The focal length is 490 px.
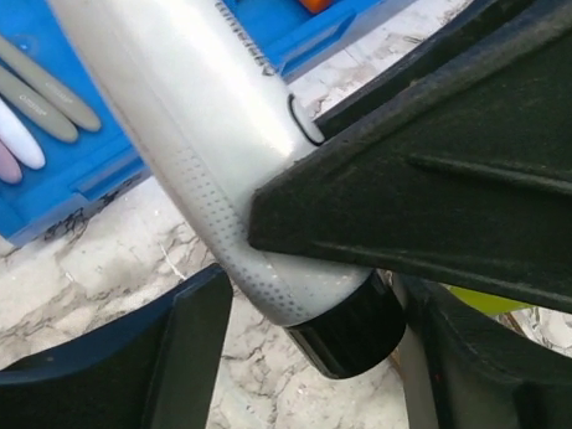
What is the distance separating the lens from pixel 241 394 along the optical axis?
0.322 metres

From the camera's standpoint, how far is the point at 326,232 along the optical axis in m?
0.096

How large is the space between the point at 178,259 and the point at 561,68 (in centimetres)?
28.0

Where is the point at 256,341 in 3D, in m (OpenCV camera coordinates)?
(-0.020, 0.086, 0.331)

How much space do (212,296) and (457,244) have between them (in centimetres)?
6.6

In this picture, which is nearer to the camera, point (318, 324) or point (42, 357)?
point (42, 357)

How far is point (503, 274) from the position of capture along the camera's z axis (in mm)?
94

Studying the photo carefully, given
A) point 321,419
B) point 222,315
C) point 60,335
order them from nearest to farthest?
point 222,315, point 60,335, point 321,419

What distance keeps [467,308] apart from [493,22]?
0.059 m

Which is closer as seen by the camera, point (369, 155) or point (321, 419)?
point (369, 155)

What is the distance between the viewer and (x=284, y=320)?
10.8cm

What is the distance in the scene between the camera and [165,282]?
325 millimetres

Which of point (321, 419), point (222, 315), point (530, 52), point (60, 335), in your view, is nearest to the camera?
point (530, 52)

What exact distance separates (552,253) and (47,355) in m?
0.096

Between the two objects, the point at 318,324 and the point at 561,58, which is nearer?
the point at 561,58

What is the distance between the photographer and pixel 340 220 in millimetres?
95

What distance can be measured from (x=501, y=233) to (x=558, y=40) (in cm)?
3.8

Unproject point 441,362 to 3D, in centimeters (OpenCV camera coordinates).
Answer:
(2.9, 2.7, 8.7)

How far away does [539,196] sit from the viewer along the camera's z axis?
0.092 meters

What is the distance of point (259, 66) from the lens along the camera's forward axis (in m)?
0.104

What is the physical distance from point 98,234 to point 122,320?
0.236m

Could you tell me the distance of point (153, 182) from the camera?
1.105 ft

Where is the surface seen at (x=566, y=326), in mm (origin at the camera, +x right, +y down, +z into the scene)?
(245, 98, 402)
